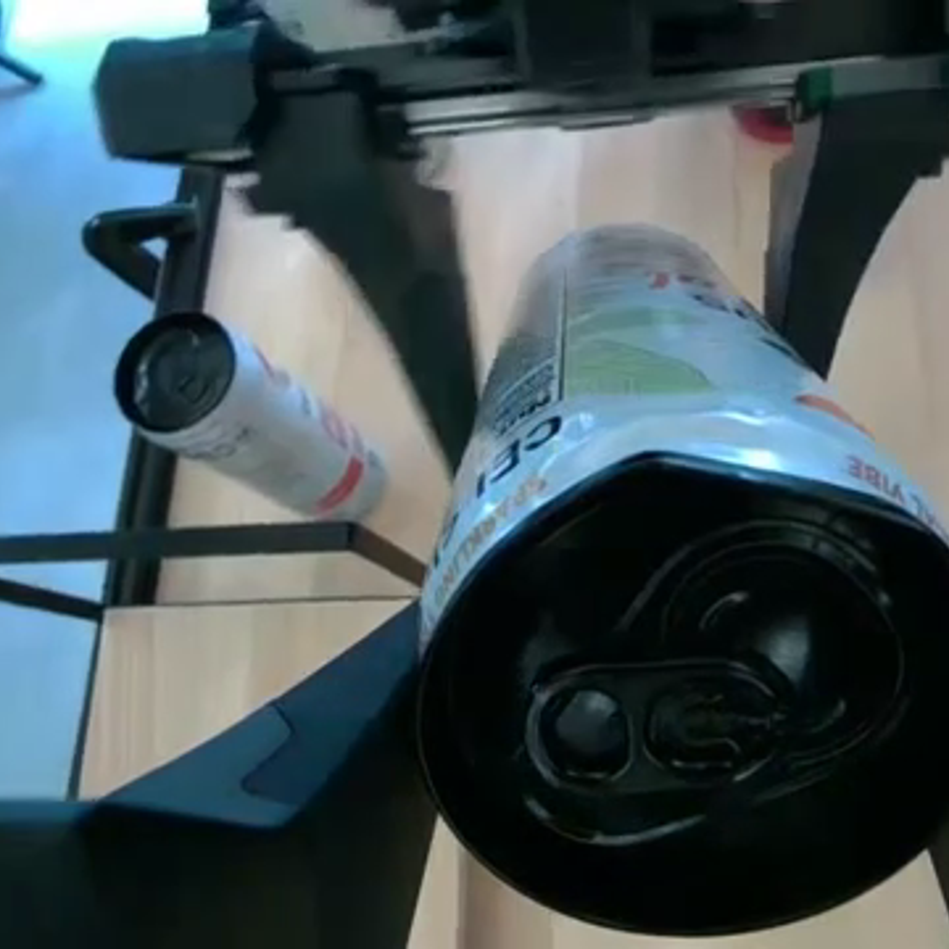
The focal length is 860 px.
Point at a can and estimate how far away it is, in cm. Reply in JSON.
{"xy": [204, 396], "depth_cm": 34.1}
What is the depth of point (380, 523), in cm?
47.9
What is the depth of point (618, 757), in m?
0.082
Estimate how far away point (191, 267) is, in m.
0.538
